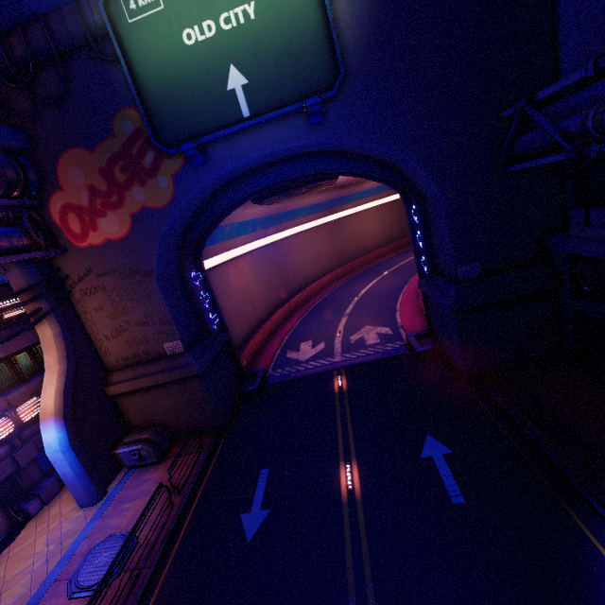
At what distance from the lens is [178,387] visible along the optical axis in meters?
15.4

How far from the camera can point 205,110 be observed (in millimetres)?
11484

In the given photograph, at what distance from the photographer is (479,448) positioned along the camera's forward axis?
35.1 feet

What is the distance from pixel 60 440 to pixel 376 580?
1296 cm

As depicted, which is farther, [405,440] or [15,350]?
[15,350]

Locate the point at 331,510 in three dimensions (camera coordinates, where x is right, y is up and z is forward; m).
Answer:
(0.96, -6.96, 10.09)

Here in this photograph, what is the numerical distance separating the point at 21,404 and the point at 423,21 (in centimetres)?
2338

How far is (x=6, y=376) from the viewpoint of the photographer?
14688 mm

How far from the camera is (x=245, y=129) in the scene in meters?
12.2

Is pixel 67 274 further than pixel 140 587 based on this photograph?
Yes

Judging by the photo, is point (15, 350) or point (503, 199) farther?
point (15, 350)

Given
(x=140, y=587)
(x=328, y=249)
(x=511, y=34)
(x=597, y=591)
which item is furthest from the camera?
(x=328, y=249)

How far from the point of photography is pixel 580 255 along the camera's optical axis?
1155 centimetres

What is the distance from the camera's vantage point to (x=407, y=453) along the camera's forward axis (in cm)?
1138

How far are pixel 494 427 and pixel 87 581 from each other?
15.0m

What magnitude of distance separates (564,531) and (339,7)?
1757 centimetres

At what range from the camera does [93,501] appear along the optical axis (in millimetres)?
13281

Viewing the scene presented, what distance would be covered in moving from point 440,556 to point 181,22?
18.7 meters

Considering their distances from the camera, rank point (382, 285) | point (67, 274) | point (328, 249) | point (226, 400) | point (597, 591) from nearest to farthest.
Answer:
point (597, 591) → point (67, 274) → point (226, 400) → point (382, 285) → point (328, 249)

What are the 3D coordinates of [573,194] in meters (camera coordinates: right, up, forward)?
(9.72, 3.89, 10.86)

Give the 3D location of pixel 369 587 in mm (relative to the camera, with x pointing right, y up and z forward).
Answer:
(1722, -7365, 7816)

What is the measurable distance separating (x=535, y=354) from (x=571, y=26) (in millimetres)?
12116

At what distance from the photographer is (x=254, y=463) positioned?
13.2 metres
